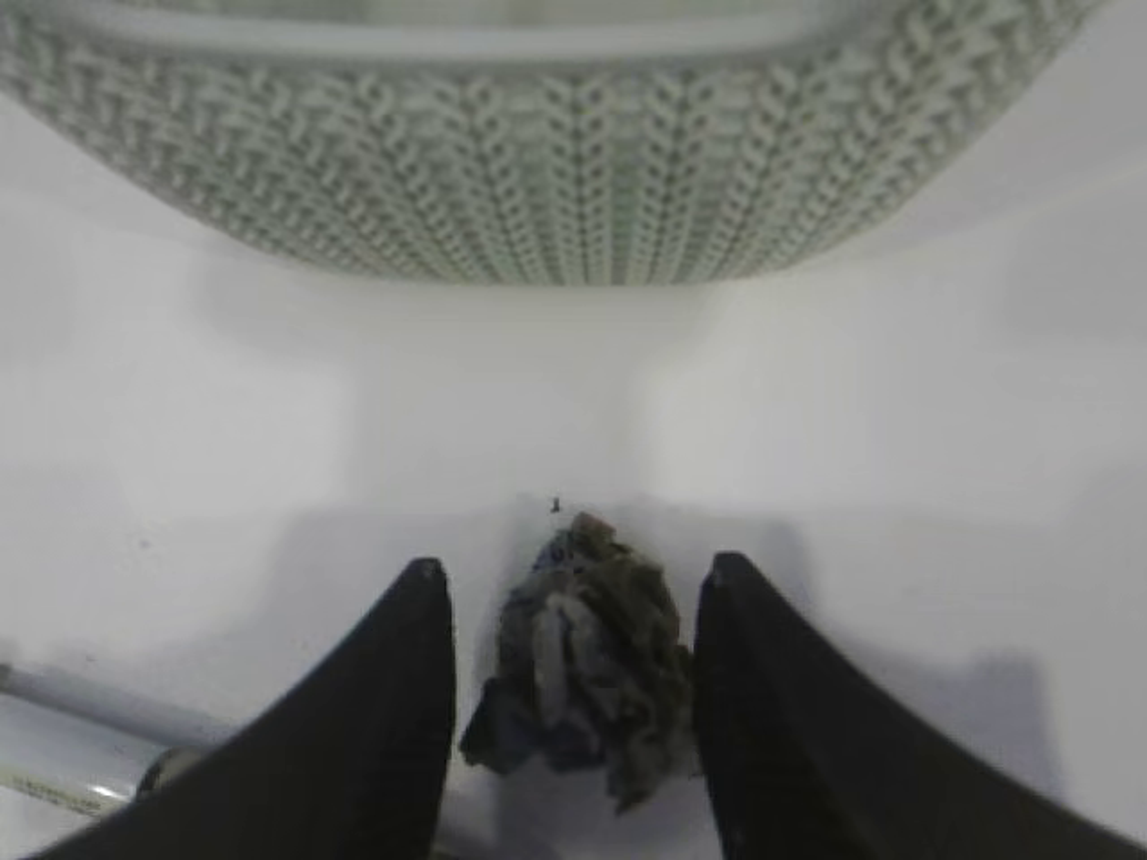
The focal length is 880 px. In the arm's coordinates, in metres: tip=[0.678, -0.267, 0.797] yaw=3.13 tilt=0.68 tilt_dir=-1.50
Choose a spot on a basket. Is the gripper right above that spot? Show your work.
Basket: at (479, 142)
Where the gripper would land: (567, 579)
Gap right in the picture ~ -0.008 m
Gap up in the picture ~ 0.046 m
Picture right, in the arm's axes = (cos(yaw), sin(yaw)) = (cos(3.13), sin(3.13)) = (-1.000, 0.012)
Picture up, in the arm's axes = (-sin(yaw), cos(yaw)) = (-0.012, -1.000)
Move = gap right * picture right + gap up * picture up = -0.008 * (-1.000, 0.012) + 0.046 * (-0.012, -1.000) = (0.007, -0.046) m
Goal = tip + move = (0.678, -0.267) + (0.007, -0.046) = (0.685, -0.313) m
Length of the move = sqrt(0.007**2 + (-0.046)**2) = 0.047 m
Lined up (within 0.02 m)? 0.047 >= 0.02, so no
